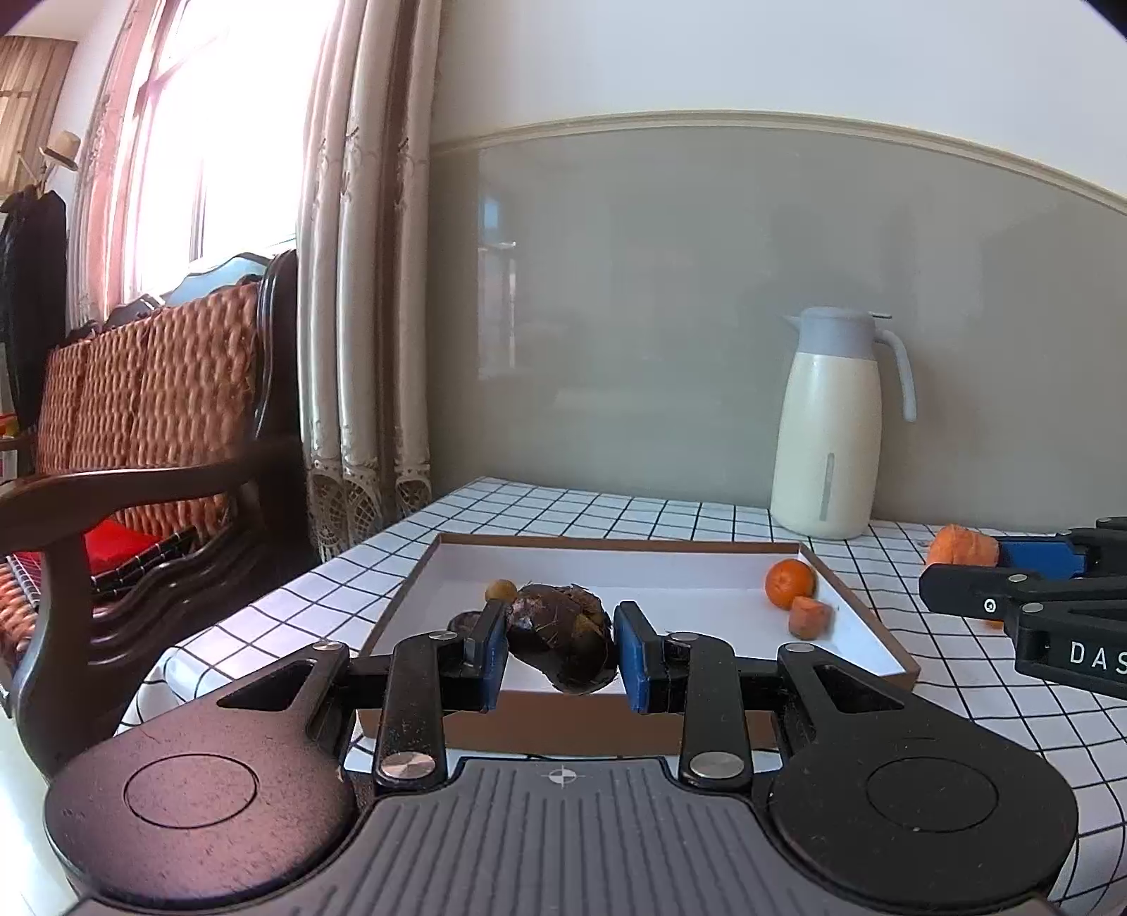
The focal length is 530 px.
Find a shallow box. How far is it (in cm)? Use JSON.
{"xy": [874, 628], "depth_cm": 31.4}
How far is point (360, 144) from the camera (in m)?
0.622
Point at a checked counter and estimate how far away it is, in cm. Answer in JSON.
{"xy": [634, 511], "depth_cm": 68.3}
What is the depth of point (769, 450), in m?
0.694
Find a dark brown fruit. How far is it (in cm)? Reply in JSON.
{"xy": [561, 638], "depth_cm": 13.4}
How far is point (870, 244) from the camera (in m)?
0.577
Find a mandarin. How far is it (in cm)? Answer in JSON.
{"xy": [789, 583], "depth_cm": 40.8}
